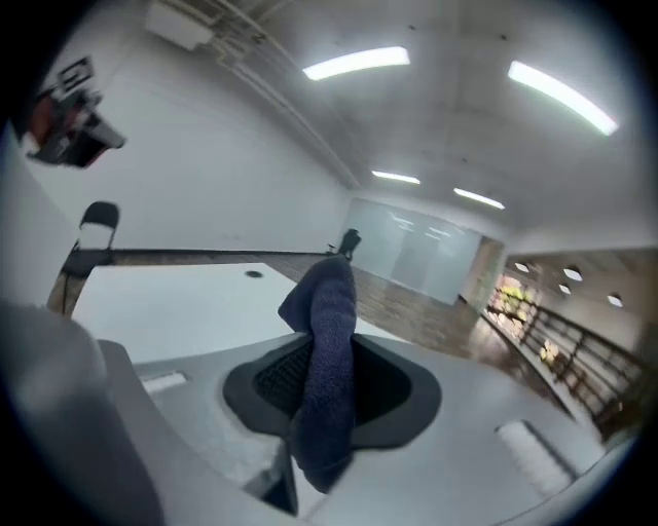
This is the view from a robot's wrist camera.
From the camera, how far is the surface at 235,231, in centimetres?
about 255.3 centimetres
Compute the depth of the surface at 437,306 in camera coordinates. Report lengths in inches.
about 125.5 inches
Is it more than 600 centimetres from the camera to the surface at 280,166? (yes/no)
no
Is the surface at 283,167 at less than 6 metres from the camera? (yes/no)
yes
